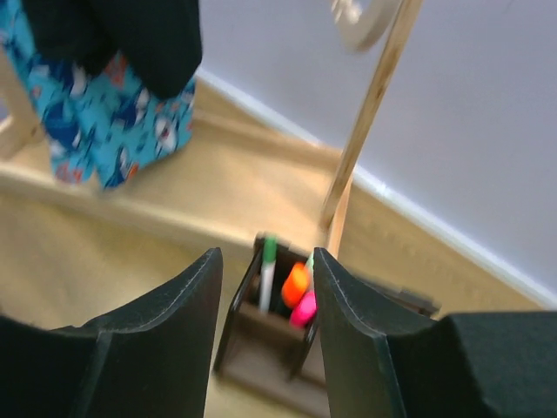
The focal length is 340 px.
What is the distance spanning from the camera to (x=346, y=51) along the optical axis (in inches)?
21.33

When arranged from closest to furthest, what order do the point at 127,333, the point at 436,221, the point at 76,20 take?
the point at 127,333 → the point at 76,20 → the point at 436,221

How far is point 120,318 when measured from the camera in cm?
7.7

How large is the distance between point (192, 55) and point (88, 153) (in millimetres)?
169

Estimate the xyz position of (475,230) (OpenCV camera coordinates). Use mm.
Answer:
(325, 33, 565)

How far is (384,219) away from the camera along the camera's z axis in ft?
1.92

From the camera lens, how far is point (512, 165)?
1.552ft

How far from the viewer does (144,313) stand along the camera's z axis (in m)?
0.08

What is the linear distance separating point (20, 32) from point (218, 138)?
35.1 centimetres

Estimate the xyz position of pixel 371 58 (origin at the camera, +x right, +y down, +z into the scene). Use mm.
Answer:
(139, -234, 523)

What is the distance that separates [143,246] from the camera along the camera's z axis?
0.50 metres

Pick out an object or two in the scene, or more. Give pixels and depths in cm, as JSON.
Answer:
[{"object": "pink highlighter", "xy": [305, 310], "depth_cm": 30.8}, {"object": "orange highlighter", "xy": [297, 282], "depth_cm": 32.0}, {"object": "green-capped marker", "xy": [267, 261], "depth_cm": 34.9}]

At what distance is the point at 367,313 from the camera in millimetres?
78

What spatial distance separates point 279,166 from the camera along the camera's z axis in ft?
2.05

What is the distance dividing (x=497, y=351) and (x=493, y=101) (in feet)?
1.68

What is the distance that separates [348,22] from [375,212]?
450 millimetres

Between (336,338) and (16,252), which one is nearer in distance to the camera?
(336,338)

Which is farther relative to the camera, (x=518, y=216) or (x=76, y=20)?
(x=518, y=216)
